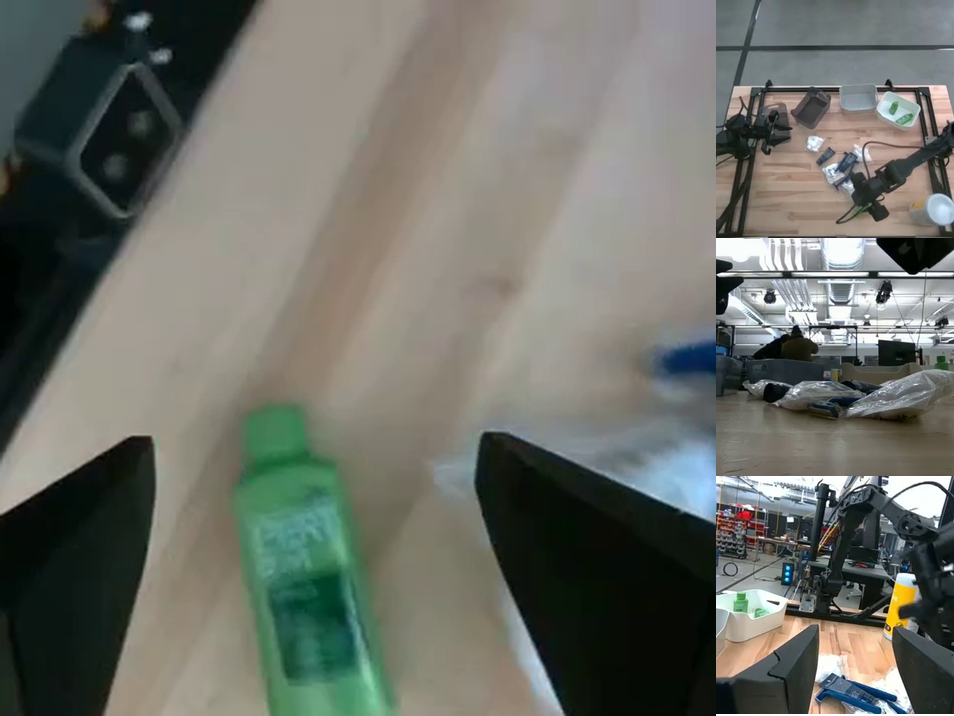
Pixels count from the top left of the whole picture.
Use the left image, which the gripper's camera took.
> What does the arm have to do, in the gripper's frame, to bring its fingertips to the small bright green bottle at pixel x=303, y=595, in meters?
left by 0.000, down by 0.077, forward by 0.060
